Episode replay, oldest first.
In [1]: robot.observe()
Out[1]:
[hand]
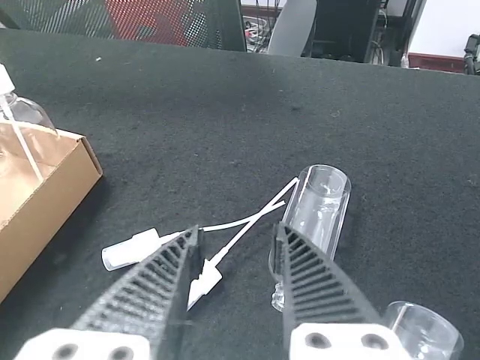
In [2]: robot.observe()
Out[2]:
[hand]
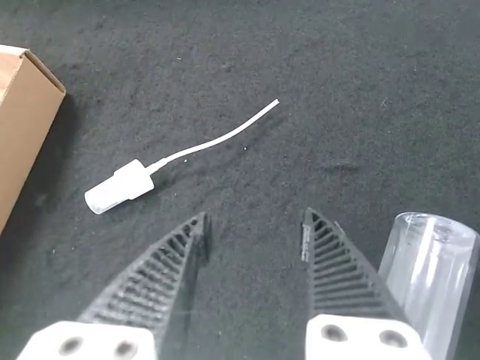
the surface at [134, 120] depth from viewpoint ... 281mm
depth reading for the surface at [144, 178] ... 250mm
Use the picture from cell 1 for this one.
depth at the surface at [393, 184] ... 304mm
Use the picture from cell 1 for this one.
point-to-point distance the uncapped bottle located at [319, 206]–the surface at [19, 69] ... 465mm
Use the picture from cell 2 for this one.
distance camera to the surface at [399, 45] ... 278mm
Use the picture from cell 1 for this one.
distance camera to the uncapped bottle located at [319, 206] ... 261mm
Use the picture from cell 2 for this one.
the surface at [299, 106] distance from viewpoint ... 268mm
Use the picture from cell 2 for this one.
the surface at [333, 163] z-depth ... 248mm
